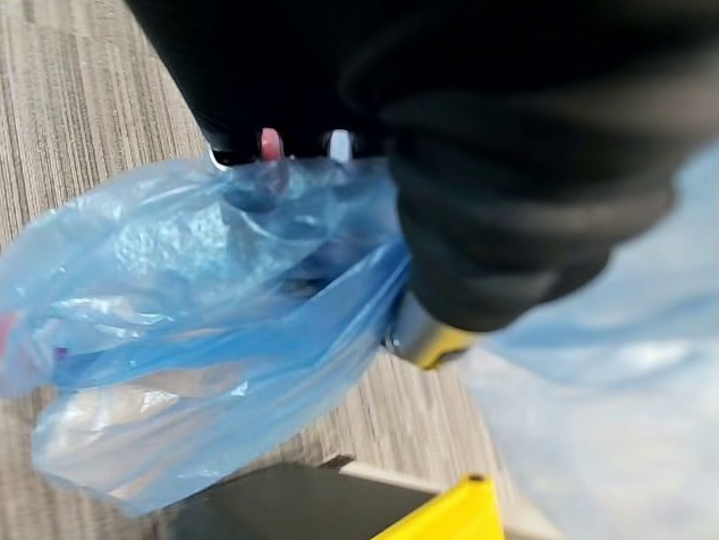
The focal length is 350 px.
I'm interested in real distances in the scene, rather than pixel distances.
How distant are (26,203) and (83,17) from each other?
13.22 inches

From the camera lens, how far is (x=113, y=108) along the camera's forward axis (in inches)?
23.91

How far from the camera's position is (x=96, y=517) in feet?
1.55

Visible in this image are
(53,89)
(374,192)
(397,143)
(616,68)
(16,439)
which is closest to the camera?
(616,68)

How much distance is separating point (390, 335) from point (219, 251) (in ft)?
0.20

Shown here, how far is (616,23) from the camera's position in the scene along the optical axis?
0.123 feet

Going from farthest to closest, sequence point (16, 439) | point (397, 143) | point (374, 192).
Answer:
point (16, 439) > point (374, 192) > point (397, 143)

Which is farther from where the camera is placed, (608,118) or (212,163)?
(212,163)

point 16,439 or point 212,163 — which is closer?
point 212,163

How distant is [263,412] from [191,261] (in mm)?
54

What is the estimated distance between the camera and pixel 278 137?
0.10m

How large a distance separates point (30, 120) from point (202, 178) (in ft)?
2.00

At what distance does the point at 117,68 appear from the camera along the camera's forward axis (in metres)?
0.62

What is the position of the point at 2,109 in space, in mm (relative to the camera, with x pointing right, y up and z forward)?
(-496, 223, 508)

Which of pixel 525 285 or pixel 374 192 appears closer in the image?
pixel 525 285

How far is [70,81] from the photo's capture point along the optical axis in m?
0.57

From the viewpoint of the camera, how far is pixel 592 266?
0.209ft

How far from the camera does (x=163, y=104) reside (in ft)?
2.18

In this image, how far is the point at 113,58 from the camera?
0.62 m

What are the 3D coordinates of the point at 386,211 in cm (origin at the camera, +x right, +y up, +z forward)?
(0.8, 1.7, 10.6)

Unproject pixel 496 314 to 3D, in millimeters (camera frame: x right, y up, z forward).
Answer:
(28, -9, 72)

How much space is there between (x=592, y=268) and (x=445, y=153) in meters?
0.04

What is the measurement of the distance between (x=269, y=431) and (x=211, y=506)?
1.542 ft
